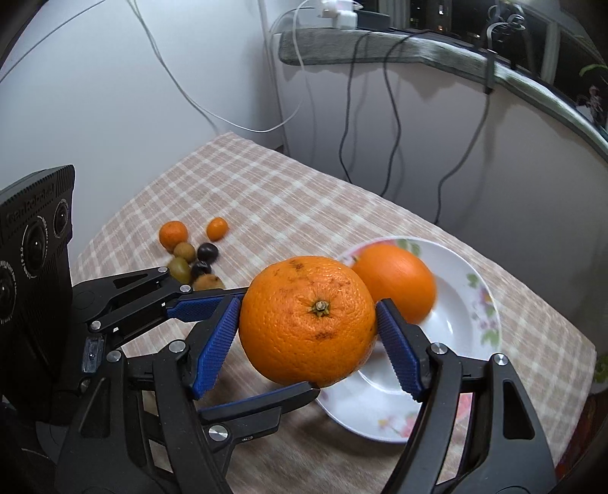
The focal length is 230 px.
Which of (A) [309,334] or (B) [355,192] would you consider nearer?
(A) [309,334]

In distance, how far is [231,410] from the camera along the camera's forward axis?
0.220 ft

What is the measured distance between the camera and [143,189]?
369 mm

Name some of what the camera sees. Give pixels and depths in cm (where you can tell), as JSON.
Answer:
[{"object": "kumquat", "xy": [217, 228], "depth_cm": 26.7}, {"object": "grey ledge", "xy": [380, 41]}, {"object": "white flowered plate", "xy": [471, 315], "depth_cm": 16.6}, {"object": "mandarin", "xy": [173, 235], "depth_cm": 25.5}, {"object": "green grape", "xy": [179, 266], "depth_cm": 22.8}, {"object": "table", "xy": [288, 198], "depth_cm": 30.3}]

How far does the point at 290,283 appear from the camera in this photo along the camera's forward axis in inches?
4.13

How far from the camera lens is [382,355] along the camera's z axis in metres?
0.174

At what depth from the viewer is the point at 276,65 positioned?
43.1cm

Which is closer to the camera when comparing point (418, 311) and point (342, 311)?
point (342, 311)

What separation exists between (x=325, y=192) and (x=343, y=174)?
0.282 metres

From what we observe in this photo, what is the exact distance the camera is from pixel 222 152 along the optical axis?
0.398 meters

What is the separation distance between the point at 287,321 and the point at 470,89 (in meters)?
0.382

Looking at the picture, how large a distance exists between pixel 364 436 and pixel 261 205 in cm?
27.4

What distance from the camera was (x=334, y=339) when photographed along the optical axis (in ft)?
0.303

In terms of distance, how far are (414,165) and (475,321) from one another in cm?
33.4

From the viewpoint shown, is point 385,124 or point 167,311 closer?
point 167,311

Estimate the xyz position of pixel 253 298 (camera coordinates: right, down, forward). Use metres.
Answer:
(-0.025, 0.027, 0.106)

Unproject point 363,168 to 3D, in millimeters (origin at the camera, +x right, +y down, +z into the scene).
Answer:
(131, -162, 505)

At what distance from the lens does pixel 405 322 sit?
9.1cm
